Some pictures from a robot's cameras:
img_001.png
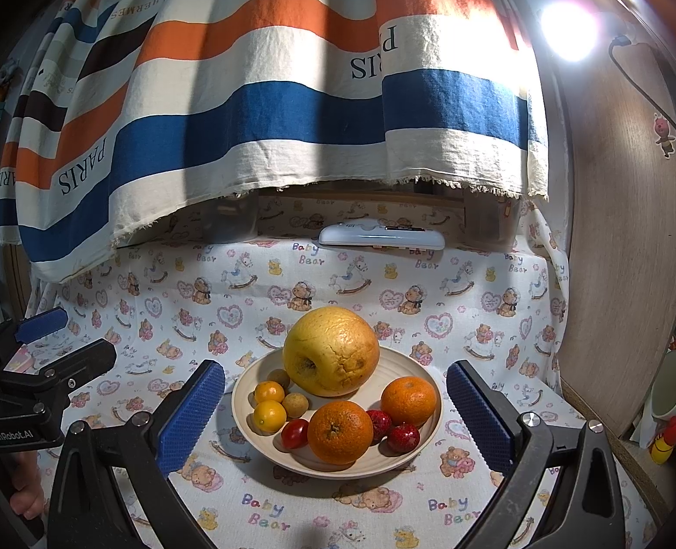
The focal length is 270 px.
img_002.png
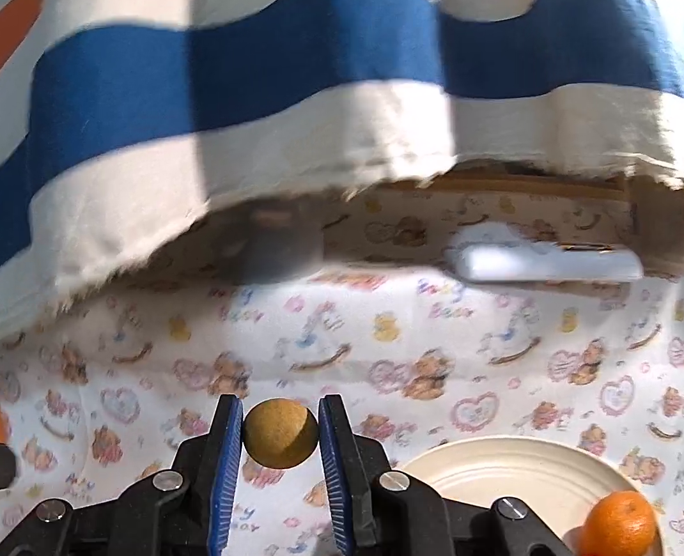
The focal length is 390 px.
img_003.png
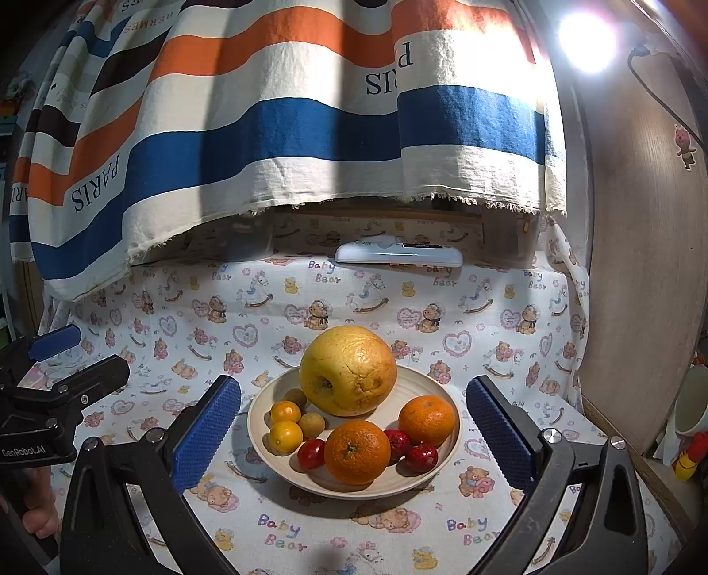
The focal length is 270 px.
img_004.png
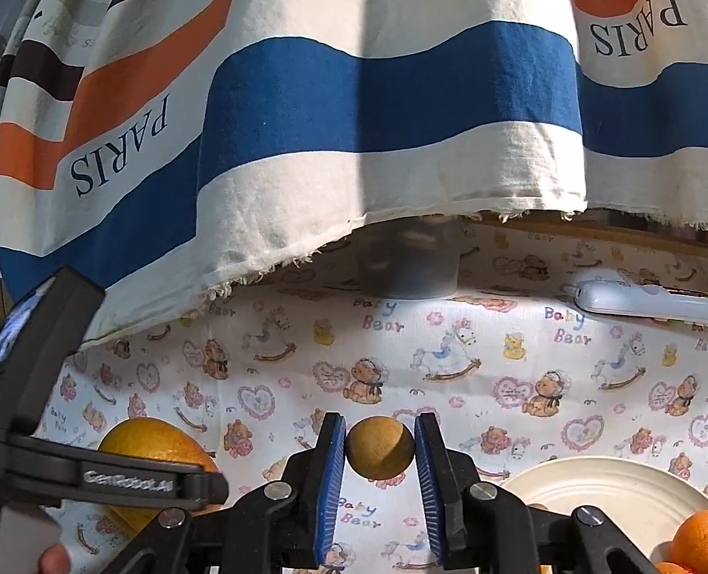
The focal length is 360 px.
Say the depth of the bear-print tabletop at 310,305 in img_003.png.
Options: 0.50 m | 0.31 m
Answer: 0.31 m
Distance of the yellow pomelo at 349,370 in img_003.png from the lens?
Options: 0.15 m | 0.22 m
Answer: 0.22 m
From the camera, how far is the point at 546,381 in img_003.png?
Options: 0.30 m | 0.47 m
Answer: 0.30 m
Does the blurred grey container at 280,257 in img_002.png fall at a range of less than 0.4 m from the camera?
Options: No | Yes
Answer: Yes
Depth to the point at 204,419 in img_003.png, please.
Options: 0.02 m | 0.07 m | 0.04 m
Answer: 0.07 m
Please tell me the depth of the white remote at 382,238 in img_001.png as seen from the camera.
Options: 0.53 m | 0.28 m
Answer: 0.28 m
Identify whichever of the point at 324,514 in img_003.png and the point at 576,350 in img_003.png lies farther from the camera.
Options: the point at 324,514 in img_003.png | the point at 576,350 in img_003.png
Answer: the point at 576,350 in img_003.png
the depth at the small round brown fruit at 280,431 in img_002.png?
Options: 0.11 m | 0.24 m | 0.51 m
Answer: 0.11 m
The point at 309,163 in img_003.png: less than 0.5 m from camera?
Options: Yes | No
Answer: Yes
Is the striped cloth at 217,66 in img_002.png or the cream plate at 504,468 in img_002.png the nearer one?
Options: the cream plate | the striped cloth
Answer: the striped cloth
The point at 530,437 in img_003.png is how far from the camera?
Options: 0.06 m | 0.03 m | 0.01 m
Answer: 0.06 m
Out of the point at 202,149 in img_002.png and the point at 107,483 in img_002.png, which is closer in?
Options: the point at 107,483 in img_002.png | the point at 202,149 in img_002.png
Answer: the point at 202,149 in img_002.png
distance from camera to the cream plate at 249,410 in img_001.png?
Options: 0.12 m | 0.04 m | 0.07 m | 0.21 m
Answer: 0.21 m
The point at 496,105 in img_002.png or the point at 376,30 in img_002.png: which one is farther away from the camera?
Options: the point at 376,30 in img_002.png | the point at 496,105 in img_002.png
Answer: the point at 496,105 in img_002.png
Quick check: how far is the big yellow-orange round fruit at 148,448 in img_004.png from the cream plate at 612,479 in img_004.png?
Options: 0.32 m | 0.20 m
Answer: 0.32 m
